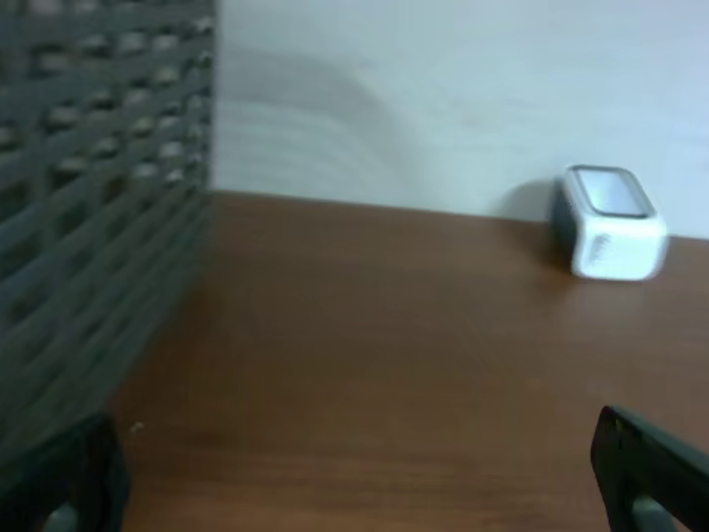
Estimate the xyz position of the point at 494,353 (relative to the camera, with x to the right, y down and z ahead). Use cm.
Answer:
(11.3, 7.1, 38.8)

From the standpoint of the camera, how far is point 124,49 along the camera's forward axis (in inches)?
9.14

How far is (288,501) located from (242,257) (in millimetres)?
278

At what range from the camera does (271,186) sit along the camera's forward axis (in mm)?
636

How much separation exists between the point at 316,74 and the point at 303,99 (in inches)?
1.32

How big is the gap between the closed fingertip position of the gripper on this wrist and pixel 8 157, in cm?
16.4

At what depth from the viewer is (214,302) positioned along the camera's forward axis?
0.420 m

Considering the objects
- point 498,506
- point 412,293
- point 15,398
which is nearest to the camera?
point 15,398

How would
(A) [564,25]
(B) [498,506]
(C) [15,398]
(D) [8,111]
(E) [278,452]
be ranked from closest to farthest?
(D) [8,111]
(C) [15,398]
(B) [498,506]
(E) [278,452]
(A) [564,25]

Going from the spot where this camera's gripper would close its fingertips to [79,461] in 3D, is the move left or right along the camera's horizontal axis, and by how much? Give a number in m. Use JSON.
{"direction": "left", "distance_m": 0.047}

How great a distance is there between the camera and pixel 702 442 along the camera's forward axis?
0.321 m

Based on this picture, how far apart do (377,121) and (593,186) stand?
0.259 metres

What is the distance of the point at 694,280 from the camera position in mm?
526

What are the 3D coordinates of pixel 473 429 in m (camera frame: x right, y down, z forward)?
(0.079, 0.109, 0.318)

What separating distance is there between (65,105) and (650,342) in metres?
0.462

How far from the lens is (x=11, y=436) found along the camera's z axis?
0.206 metres

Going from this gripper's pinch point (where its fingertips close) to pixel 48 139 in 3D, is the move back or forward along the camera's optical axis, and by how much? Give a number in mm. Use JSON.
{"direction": "forward", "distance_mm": 96}

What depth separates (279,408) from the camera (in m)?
0.321

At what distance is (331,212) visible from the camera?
0.611 m

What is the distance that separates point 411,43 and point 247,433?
44.8 centimetres

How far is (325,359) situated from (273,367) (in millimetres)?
40

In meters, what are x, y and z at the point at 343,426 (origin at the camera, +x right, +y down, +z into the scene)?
(-0.007, 0.104, 0.312)

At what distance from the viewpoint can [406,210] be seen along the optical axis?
0.634 metres

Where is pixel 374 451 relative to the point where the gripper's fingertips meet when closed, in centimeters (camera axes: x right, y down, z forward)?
(1.2, 8.1, 20.1)

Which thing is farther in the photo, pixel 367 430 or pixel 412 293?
pixel 412 293

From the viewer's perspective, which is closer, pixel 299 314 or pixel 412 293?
pixel 299 314

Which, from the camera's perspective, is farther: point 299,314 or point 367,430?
point 299,314
